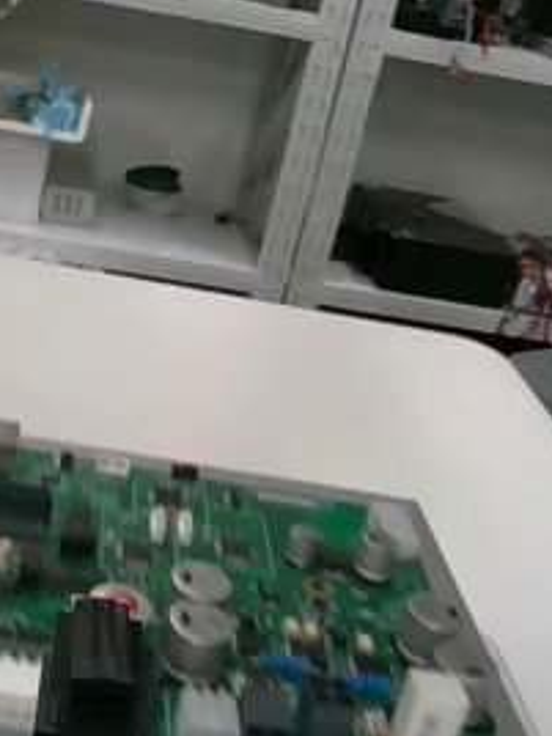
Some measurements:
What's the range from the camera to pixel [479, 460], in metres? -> approx. 0.848 metres
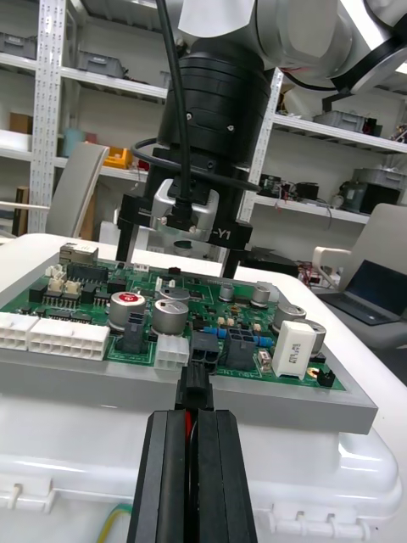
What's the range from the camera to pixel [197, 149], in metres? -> approx. 0.255 metres
